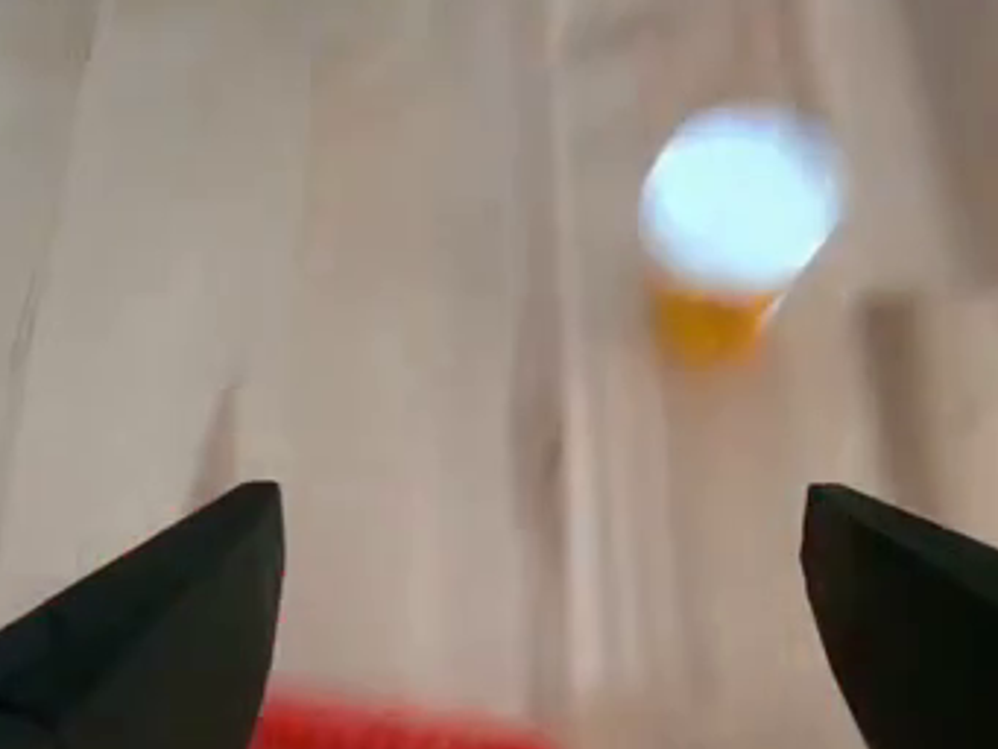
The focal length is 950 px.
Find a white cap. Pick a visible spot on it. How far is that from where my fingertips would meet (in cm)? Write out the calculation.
Where the fingertips would meet: pixel (559, 518), depth ≈ 10.9 cm
White cap: pixel (738, 197), depth ≈ 23.1 cm
Ahead = object depth - fingertip depth = 23.1 - 10.9 = 12.2 cm
Right of the fingertips ≈ 5.5 cm
Down from the fingertips ≈ -5.7 cm
Distance = sqrt(ahead^2 + right^2 + down^2) = sqrt(12.2^2 + 5.5^2 + (-5.7)^2) = 14.5 cm
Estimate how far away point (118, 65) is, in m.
0.354
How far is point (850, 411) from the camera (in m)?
0.273
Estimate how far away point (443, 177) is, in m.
0.319
